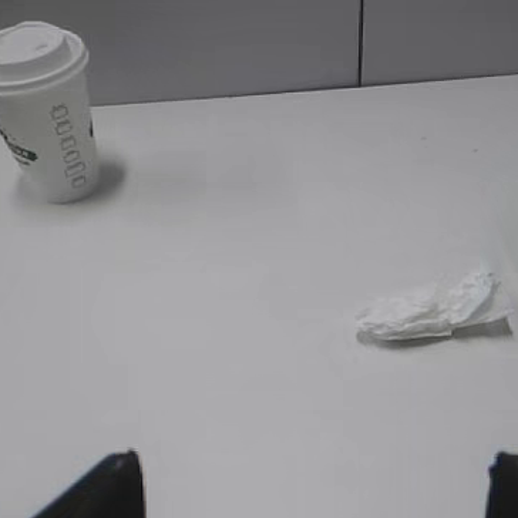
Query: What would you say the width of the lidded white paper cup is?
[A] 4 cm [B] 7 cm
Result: B
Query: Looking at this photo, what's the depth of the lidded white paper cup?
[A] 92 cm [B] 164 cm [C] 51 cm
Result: C
